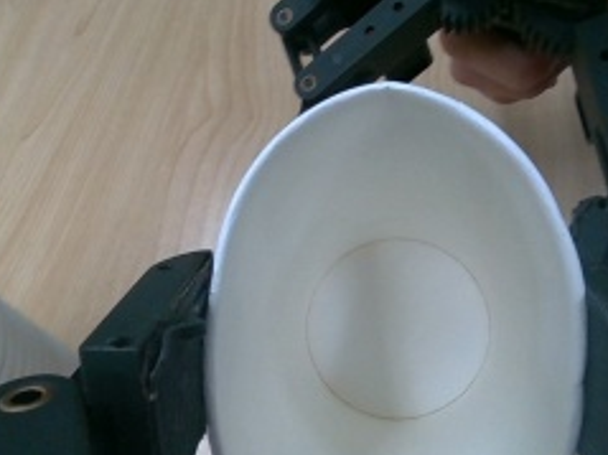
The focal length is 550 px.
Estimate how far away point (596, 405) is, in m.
0.087
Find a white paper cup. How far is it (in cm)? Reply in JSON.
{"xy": [398, 329], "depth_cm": 13.1}
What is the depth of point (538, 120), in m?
0.294
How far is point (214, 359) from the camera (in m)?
0.093
